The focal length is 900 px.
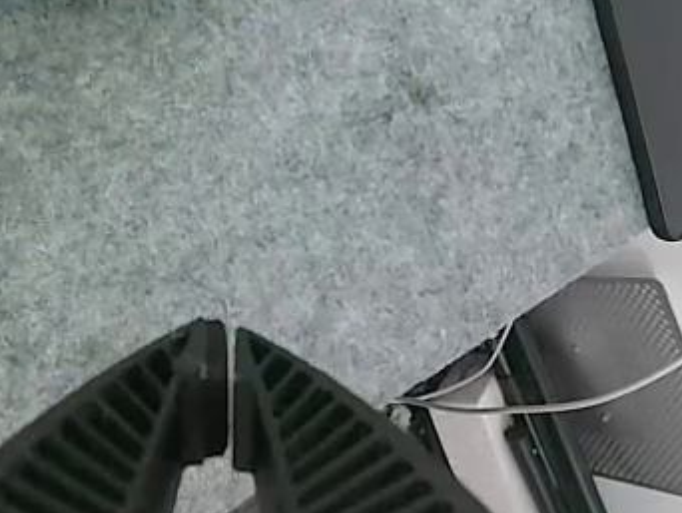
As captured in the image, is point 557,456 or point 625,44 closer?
point 625,44

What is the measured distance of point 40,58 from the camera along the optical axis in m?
0.27

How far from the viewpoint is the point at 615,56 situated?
402mm

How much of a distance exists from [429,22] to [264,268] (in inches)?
4.68

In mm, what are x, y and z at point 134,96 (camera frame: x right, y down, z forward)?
(-67, -52, 285)

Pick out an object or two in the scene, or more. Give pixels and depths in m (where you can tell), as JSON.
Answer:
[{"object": "black phone", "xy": [673, 40], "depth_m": 0.416}, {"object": "stand", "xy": [593, 420]}]

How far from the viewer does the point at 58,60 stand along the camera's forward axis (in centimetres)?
27.2

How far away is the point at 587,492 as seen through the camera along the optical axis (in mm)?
1183

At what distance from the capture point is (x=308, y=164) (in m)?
0.32

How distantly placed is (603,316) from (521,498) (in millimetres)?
275

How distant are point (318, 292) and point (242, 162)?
55 mm

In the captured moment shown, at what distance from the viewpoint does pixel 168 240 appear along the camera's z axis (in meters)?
0.29

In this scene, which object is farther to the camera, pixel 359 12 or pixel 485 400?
pixel 485 400

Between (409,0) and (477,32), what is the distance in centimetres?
3.5

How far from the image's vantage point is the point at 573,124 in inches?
15.47

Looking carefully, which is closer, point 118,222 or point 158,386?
point 158,386

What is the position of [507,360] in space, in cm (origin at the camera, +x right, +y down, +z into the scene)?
(21.5, 13.4, 119.1)

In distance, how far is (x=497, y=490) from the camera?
119.1 cm
